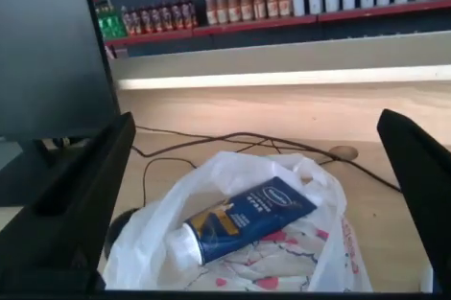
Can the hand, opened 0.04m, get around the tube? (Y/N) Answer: N
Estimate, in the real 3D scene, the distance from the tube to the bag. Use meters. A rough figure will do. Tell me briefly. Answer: roughly 0.07m
